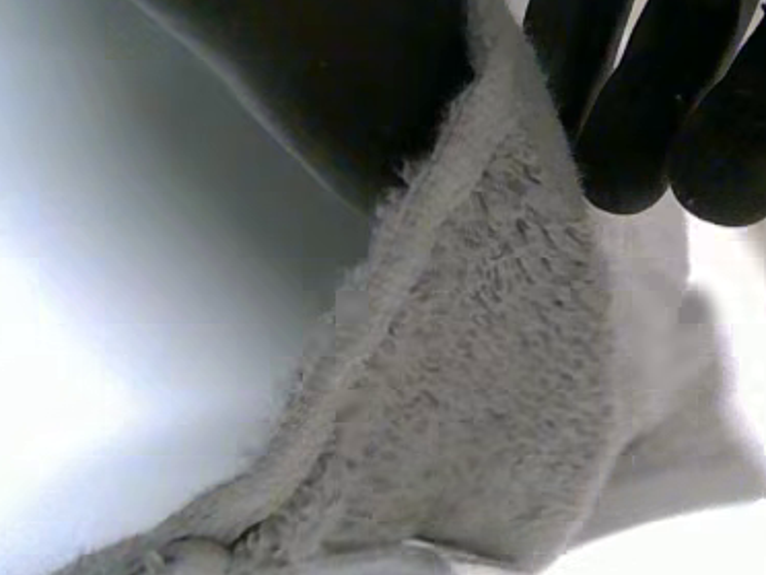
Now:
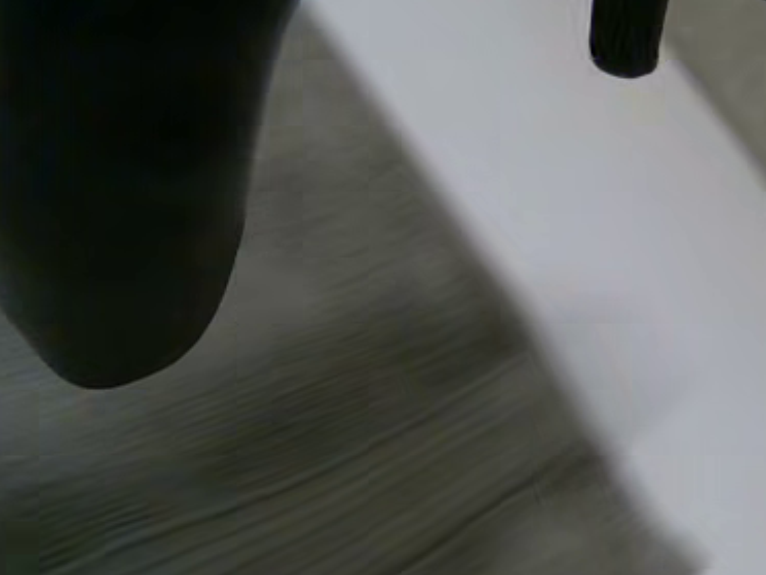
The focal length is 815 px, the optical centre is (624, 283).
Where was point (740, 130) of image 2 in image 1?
out of view
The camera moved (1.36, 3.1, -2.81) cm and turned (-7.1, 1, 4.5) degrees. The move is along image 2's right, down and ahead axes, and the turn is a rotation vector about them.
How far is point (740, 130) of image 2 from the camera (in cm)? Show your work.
Same point in image 1: out of view, so can't triangulate
Depth by eye ≈ 66.4 cm
